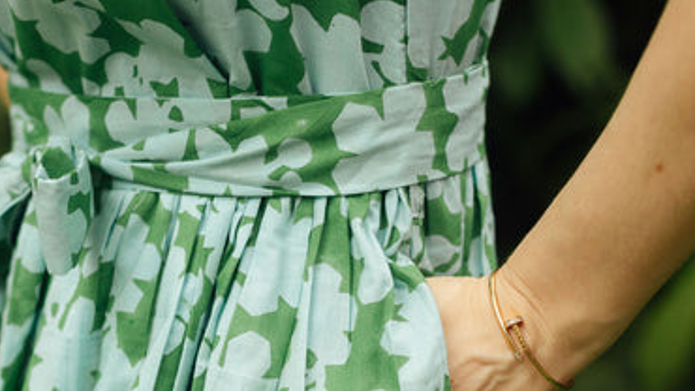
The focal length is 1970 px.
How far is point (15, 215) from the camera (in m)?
1.078
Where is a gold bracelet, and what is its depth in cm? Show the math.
Location: (519, 337)
Endpoints: (489, 277), (558, 388)
Apparent size = sqrt((558 - 489)^2 + (388 - 277)^2) = 131 px
Actual size: about 6.5 cm
Distance from the camera = focal length * actual size / apparent size = 1970 * 6.5 / 131 = 97.7 cm
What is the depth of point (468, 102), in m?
1.024
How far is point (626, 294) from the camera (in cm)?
95.4
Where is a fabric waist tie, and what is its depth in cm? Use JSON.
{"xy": [205, 155], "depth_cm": 98.6}
